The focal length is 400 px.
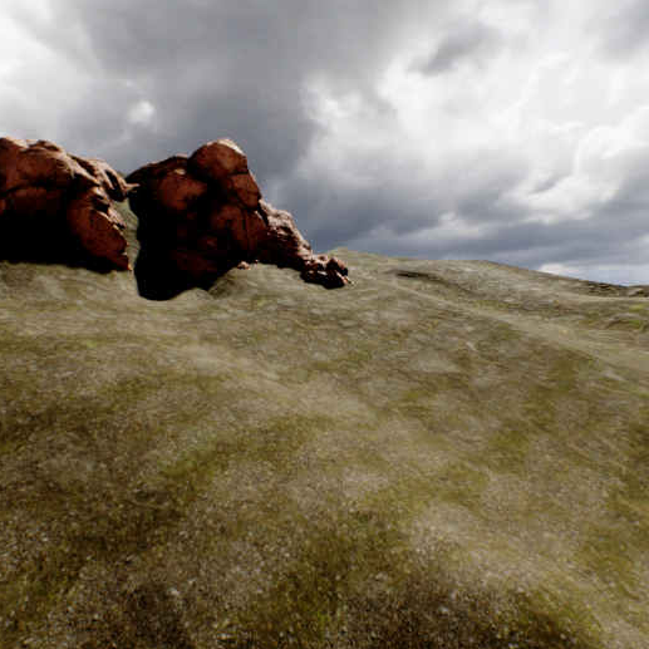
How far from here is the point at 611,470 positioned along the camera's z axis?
40.3 ft

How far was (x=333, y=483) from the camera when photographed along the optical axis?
29.3ft

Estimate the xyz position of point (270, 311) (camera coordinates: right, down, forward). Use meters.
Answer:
(-2.66, -0.66, 19.64)

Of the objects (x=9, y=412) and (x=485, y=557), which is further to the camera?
(x=9, y=412)

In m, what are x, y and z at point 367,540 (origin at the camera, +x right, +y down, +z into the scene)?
(0.79, 4.03, 7.85)

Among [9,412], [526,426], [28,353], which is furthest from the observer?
[526,426]

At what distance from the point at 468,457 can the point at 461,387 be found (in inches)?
167

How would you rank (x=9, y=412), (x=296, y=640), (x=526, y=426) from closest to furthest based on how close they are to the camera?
(x=296, y=640) < (x=9, y=412) < (x=526, y=426)

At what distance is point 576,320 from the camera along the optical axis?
3298 cm

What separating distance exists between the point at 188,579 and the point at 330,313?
48.2 ft

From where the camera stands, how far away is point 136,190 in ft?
81.3

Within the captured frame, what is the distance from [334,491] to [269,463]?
62.2 inches

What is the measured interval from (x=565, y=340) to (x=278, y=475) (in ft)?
61.6

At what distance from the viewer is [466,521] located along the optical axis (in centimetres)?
884

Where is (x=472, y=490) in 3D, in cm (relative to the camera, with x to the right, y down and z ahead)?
(365, 406, 1028)

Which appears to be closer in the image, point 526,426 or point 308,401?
point 308,401

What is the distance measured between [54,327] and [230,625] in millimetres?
10496

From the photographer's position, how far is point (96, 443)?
897cm

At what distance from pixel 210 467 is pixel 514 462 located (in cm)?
873

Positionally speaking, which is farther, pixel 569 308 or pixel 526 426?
pixel 569 308

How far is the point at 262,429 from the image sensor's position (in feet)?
33.4

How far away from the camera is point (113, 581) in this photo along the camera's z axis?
6.88m

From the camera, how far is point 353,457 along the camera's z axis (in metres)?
10.1
